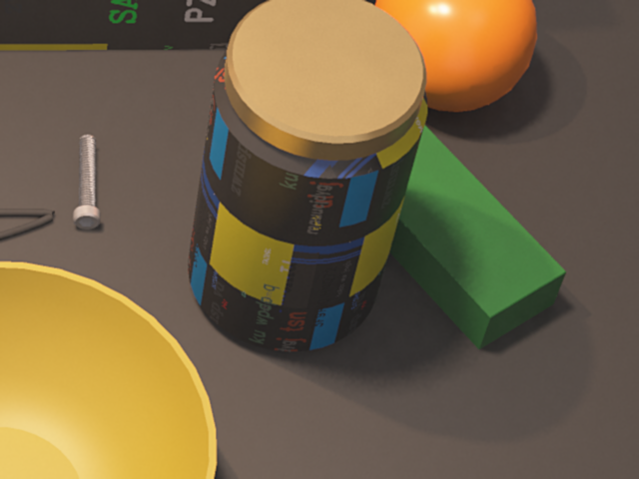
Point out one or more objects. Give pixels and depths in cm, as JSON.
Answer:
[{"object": "jar", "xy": [305, 170], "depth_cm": 81.1}]

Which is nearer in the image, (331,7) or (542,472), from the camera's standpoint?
(331,7)

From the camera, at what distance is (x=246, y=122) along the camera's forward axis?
0.813m

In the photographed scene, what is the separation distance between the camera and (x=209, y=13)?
99.9cm

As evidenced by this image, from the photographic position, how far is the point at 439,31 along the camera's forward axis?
0.963 metres

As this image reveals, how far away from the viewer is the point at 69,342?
0.872 meters

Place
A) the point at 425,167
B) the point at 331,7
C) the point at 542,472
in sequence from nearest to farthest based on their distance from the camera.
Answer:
1. the point at 331,7
2. the point at 542,472
3. the point at 425,167

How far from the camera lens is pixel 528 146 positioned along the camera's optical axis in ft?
3.323

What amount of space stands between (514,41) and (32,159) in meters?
0.238

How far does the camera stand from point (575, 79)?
3.427 feet

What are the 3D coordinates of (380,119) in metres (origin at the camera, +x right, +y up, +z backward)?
(0.024, 0.048, -0.808)

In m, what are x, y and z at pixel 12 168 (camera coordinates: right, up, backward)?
(-0.146, 0.034, -0.960)

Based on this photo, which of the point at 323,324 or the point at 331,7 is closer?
the point at 331,7

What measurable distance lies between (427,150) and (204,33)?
5.21 inches

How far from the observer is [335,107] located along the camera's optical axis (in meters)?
0.808

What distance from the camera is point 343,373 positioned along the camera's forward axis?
91.6 centimetres

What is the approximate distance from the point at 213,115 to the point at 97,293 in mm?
93

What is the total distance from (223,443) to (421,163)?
0.566 ft
